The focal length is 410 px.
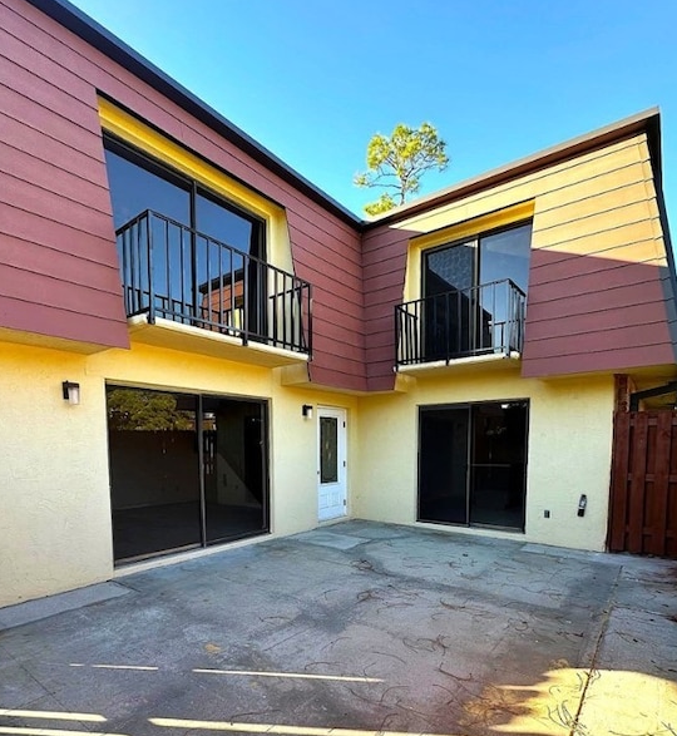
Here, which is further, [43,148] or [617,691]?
[43,148]

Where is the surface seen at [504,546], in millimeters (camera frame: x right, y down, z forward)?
(2459, 2651, 6103)

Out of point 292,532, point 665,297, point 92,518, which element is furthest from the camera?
point 292,532

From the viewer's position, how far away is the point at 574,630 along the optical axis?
3.39m

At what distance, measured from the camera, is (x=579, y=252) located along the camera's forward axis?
5.86 meters

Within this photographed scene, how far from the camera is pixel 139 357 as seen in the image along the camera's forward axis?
4.92 m

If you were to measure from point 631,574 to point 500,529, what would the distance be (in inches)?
79.3

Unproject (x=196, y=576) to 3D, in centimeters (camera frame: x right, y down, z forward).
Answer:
(-165, 241, 464)

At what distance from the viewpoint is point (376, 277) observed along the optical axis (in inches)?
314

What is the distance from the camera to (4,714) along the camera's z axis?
221cm

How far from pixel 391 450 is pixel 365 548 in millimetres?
2356

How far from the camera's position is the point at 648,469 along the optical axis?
5627 millimetres

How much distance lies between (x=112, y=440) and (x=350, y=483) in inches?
176

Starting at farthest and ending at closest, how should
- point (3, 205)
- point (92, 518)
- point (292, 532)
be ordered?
1. point (292, 532)
2. point (92, 518)
3. point (3, 205)

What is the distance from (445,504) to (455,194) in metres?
5.37

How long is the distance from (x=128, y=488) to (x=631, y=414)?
9.35 meters

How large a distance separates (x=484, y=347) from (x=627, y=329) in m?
1.94

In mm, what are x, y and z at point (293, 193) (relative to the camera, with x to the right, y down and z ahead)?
(-735, -2828, 6816)

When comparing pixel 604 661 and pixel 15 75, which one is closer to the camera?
pixel 604 661

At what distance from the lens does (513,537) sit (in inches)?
254

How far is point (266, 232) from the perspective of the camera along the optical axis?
6775mm

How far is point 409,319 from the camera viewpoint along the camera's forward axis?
25.0 ft

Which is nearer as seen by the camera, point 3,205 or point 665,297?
point 3,205
